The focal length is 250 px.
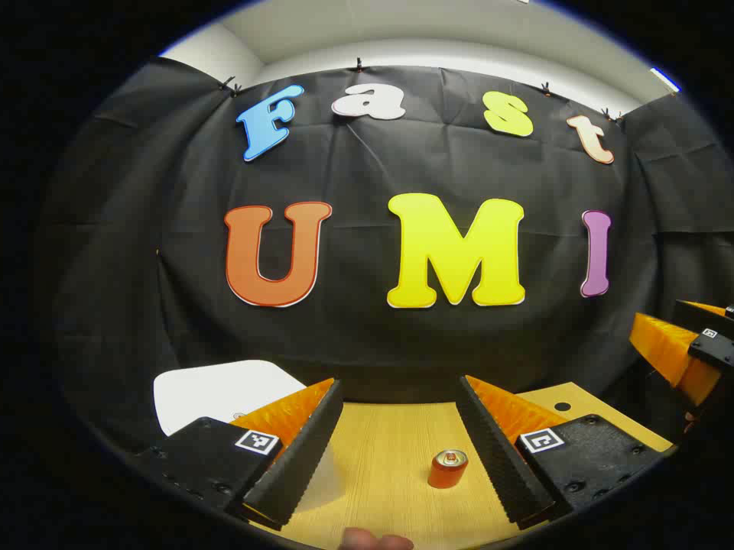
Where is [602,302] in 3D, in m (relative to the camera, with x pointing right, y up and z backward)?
(0.694, -0.091, -0.474)

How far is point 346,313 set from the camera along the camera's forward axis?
566mm

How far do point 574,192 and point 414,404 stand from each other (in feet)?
2.818

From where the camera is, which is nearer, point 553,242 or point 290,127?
point 553,242

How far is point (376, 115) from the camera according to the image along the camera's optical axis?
0.581 m

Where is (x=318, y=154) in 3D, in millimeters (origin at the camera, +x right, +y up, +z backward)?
(-149, 381, -604)

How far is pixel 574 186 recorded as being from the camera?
1.648 feet

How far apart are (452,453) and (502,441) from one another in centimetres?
35.8

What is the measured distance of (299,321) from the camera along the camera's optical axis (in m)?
0.578

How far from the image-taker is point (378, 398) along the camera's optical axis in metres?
0.572

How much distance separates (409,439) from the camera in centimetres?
42.3

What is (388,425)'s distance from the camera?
487mm

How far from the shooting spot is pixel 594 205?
47.1 centimetres

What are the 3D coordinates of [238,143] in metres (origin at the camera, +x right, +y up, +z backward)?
(-0.453, 0.498, -0.629)

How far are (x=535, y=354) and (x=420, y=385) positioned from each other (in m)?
0.326

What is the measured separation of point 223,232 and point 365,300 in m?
0.461

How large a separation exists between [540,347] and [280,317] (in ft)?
2.262

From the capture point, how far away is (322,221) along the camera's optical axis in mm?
587

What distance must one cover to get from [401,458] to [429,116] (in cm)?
98.5
